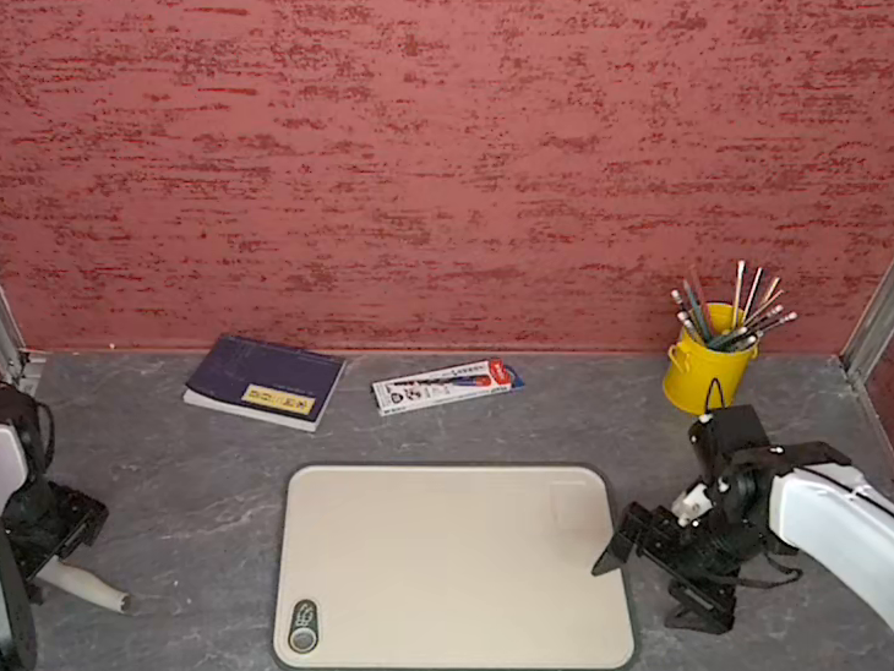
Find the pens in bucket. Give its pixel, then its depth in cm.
(757, 305), 110.5 cm
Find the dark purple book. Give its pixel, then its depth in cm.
(272, 383), 118.5 cm
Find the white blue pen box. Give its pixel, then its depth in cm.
(468, 380), 119.2 cm
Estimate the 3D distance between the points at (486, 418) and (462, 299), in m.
0.168
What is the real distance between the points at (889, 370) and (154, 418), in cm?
99.7
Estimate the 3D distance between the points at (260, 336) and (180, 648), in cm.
48.0
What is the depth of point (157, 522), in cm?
105.7
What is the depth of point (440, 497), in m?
1.083
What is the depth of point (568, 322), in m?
1.229
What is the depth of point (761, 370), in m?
1.216
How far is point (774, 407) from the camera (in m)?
1.187
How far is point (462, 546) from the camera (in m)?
1.028
